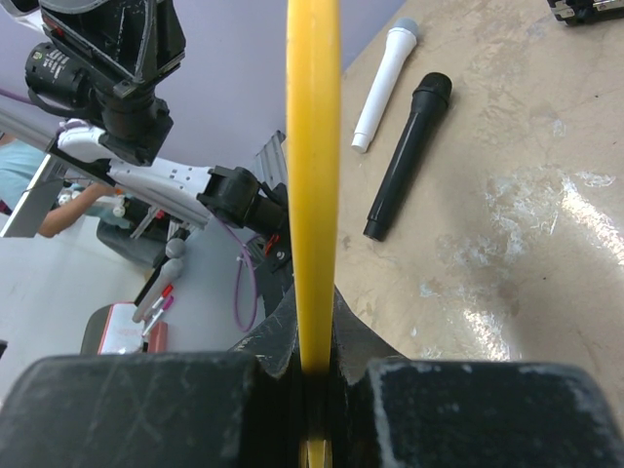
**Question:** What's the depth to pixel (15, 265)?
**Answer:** 2337 mm

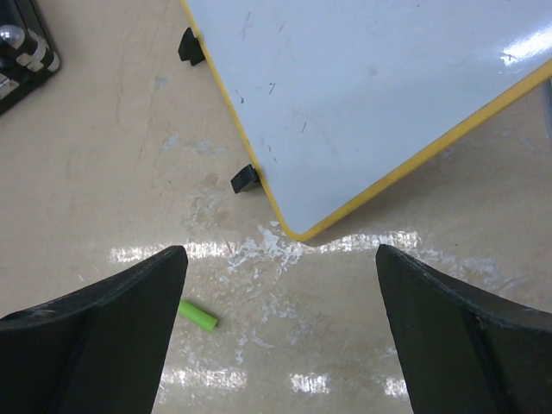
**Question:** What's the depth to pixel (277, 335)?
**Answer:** 281 mm

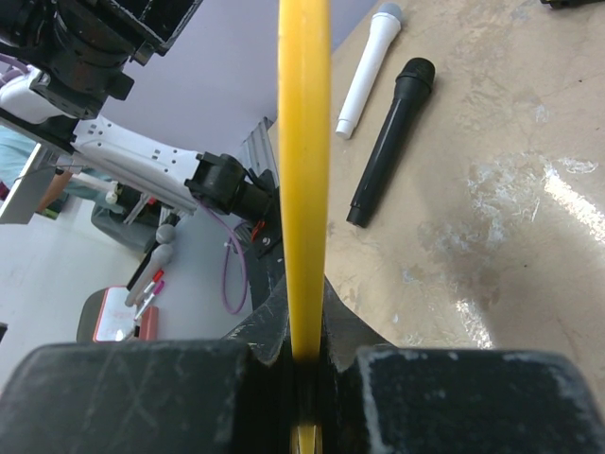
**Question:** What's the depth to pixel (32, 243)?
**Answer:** 2461 mm

